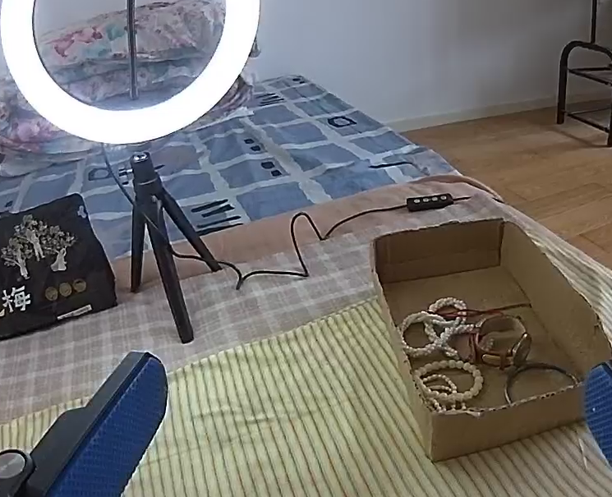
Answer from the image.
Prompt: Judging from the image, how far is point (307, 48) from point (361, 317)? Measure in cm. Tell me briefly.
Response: About 143.0 cm.

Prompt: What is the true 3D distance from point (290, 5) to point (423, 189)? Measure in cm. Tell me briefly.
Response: I get 114.9 cm.

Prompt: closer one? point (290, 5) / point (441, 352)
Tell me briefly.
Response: Point (441, 352), by the look of it.

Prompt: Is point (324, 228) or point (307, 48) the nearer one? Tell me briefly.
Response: Pretty sure it's point (324, 228).

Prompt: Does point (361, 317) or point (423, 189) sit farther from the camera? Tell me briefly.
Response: Point (423, 189), I'd say.

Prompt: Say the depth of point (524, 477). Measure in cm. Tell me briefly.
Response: Looks like 33.8 cm.

